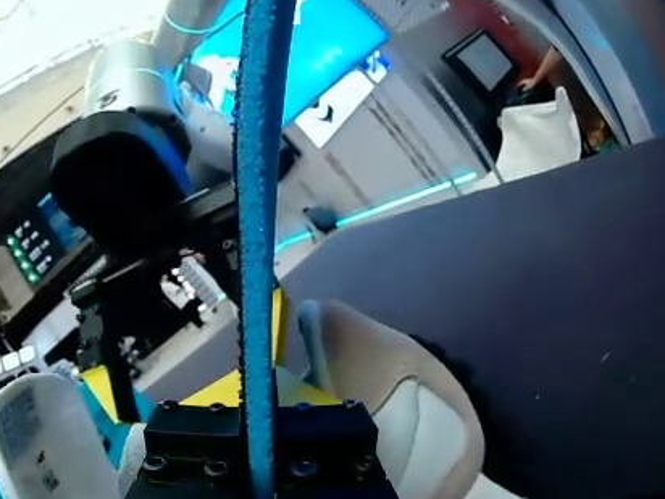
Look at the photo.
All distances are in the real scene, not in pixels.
Let me check the distance from point <26, 396> to point <75, 104>. 6.36 metres
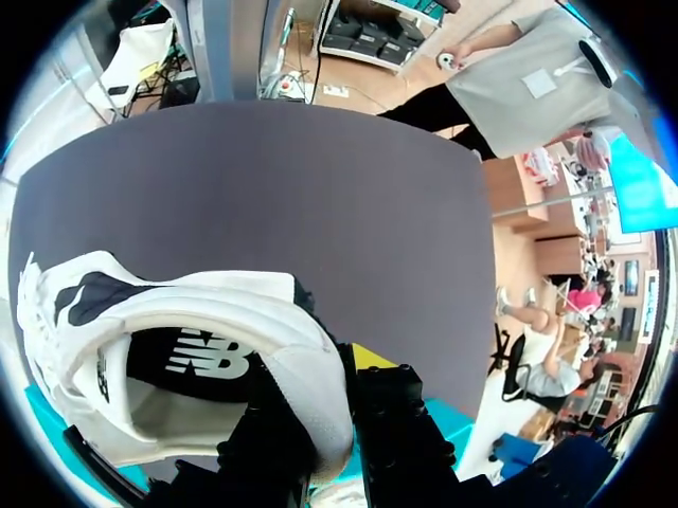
Let me check the distance from point <489, 420> to point <343, 255>. 2.81 metres
